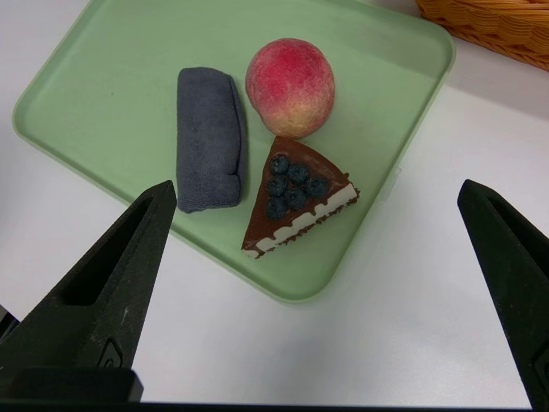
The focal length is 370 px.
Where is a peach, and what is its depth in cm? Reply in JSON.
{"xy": [289, 76], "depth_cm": 26.5}
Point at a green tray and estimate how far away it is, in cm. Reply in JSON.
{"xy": [96, 106], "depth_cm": 38.1}
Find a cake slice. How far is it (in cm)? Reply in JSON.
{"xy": [307, 190], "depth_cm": 26.1}
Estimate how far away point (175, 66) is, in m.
0.373
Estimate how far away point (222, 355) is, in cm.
29.3
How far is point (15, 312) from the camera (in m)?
0.342
